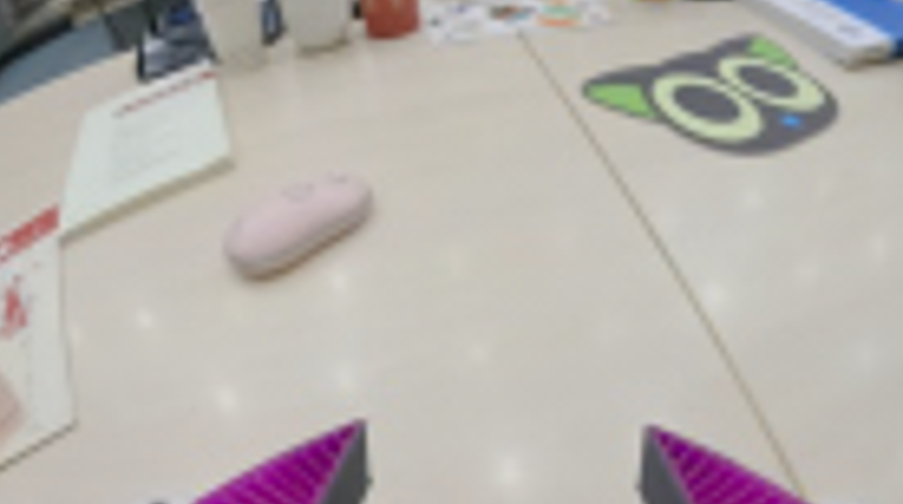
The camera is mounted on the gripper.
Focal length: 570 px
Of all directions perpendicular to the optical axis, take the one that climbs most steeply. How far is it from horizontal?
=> about 46°
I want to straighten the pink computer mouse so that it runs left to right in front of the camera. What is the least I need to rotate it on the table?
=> about 39°
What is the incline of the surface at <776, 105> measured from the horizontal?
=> about 1°
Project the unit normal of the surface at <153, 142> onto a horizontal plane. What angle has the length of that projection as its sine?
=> about 1°
